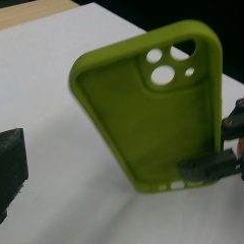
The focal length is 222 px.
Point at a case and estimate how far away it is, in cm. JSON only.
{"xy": [154, 117], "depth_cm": 13.5}
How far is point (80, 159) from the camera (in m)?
0.235
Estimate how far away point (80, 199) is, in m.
0.207
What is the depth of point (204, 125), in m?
0.143
